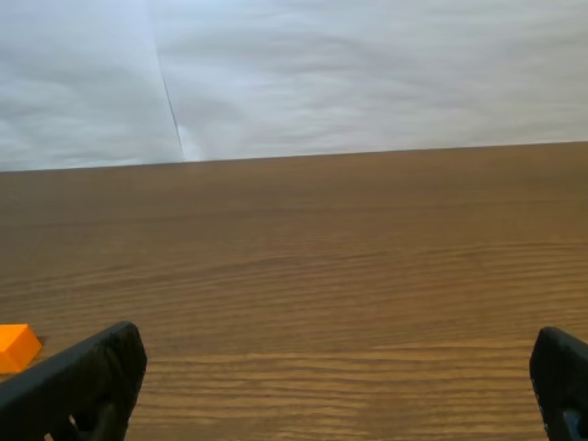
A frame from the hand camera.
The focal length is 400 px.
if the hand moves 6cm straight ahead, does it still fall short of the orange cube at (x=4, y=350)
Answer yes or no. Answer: Yes.
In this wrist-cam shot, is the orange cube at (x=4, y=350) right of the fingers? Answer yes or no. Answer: No.
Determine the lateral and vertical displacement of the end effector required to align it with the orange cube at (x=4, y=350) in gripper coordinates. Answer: 24.9cm left / 14.8cm down.
